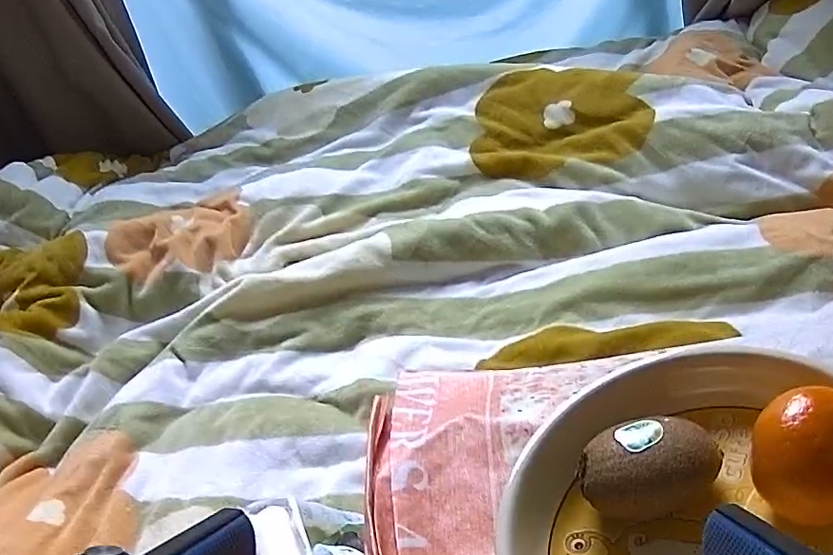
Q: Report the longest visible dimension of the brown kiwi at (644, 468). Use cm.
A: Maybe 7 cm.
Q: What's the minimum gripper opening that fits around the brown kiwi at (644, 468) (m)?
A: 0.04 m wide.
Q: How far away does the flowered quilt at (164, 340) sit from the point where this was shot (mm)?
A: The depth is 856 mm.
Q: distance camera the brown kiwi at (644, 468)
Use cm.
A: That's 29 cm.
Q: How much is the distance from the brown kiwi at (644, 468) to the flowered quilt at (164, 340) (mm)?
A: Somewhere around 739 mm.
